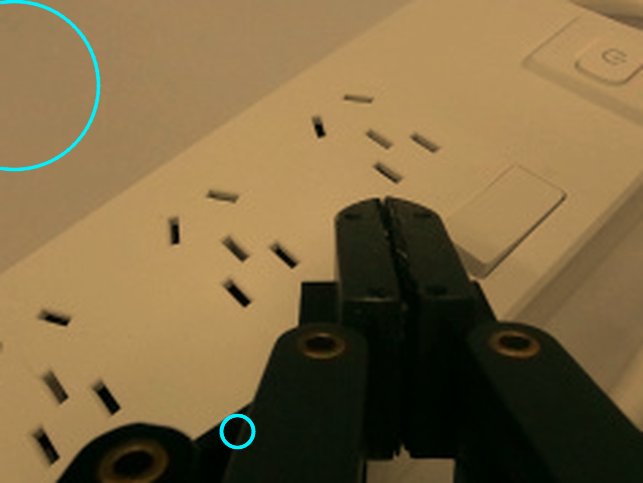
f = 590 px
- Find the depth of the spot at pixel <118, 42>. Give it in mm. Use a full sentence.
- Seen from the camera, the spot at pixel <118, 42> lies at a depth of 219 mm.
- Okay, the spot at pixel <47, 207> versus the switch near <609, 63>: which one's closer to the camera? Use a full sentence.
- Between the spot at pixel <47, 207> and the switch near <609, 63>, the lens is nearest to the switch near <609, 63>.
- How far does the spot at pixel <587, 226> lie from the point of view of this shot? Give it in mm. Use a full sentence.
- Seen from the camera, the spot at pixel <587, 226> lies at a depth of 119 mm.
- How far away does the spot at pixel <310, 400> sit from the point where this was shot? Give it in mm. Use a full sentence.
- In this image, the depth of the spot at pixel <310, 400> is roughly 63 mm.
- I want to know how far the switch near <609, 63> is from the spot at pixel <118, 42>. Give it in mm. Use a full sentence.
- As the crow flies, the switch near <609, 63> to the spot at pixel <118, 42> is 169 mm.
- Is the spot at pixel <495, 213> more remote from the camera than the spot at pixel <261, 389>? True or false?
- True
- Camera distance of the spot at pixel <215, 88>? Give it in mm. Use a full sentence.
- Relative to the camera, the spot at pixel <215, 88> sits at a depth of 196 mm.
